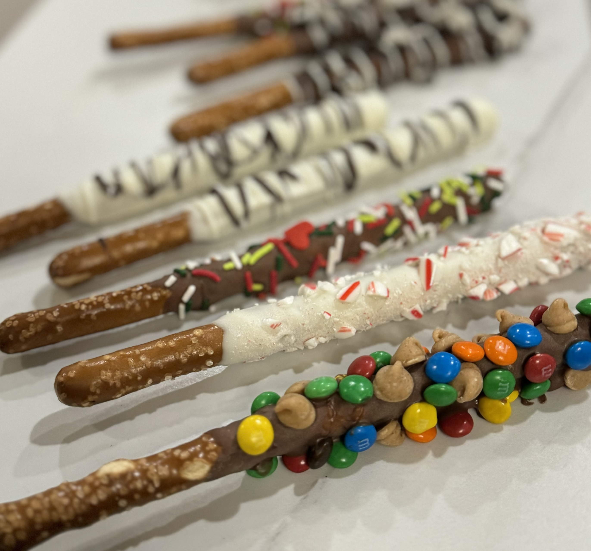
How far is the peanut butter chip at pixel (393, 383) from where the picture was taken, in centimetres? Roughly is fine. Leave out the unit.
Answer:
21
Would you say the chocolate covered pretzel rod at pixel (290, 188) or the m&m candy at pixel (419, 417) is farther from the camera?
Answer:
chocolate covered pretzel rod
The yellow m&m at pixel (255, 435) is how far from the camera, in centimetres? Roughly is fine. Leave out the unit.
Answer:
20
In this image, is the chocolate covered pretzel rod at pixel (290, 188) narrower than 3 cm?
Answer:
yes
